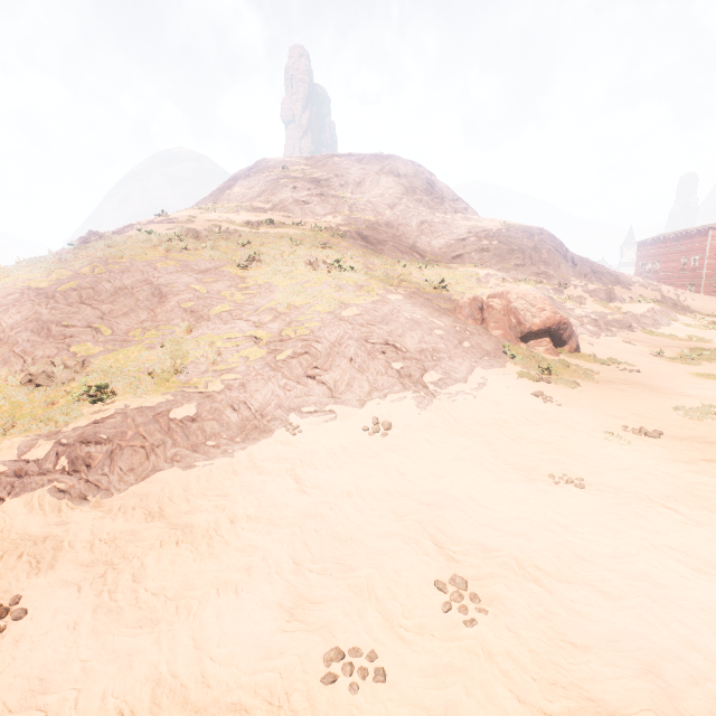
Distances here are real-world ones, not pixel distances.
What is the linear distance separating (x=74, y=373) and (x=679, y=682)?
11043 millimetres

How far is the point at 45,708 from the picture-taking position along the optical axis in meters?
3.15

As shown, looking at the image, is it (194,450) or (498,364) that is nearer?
(194,450)

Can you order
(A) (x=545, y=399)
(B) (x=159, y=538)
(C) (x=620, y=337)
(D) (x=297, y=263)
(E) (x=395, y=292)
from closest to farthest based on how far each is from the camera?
(B) (x=159, y=538) → (A) (x=545, y=399) → (E) (x=395, y=292) → (D) (x=297, y=263) → (C) (x=620, y=337)

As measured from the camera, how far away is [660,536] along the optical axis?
5.13m

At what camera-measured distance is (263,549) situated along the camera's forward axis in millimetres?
5055

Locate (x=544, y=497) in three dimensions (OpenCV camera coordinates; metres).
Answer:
(3.21, 2.40, 6.16)

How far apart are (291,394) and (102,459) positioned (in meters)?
4.12

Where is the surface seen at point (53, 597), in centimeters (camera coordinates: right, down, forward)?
(-360, 283, 422)

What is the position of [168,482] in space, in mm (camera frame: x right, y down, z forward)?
(-3534, 2325, 6672)

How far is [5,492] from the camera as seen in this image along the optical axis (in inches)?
230

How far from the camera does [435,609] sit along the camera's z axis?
409 centimetres

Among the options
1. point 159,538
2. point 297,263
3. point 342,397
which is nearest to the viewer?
point 159,538

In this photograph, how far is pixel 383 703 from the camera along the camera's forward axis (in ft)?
10.3

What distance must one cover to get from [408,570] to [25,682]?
4010 mm

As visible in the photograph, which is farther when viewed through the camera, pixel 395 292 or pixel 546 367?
pixel 395 292

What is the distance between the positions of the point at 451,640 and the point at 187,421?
248 inches

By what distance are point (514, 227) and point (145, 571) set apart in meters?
41.2

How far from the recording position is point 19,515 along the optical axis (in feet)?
18.5

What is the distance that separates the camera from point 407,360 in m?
11.1

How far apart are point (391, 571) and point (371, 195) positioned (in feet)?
136

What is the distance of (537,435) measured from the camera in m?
8.62

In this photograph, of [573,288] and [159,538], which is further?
[573,288]
